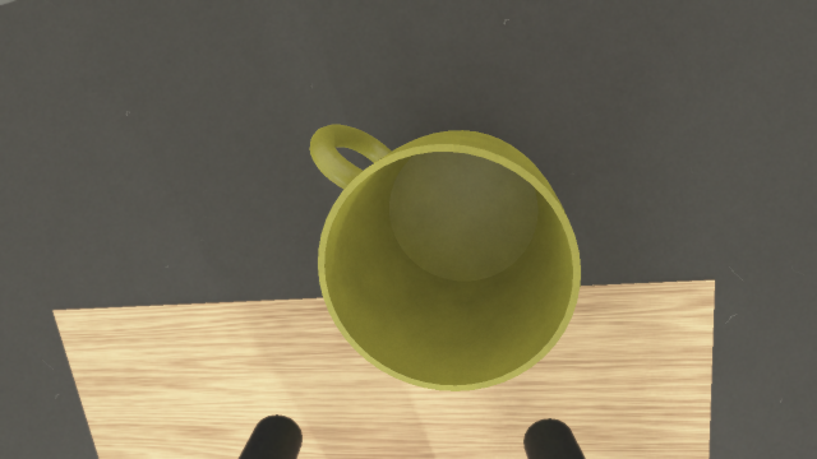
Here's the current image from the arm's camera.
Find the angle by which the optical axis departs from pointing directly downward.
approximately 19°

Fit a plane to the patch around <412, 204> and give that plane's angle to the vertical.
approximately 90°

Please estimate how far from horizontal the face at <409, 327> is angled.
approximately 88°

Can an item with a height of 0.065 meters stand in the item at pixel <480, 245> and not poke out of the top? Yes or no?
yes

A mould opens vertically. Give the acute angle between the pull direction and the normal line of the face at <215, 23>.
approximately 0°

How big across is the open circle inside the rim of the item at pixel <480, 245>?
approximately 0.089 meters

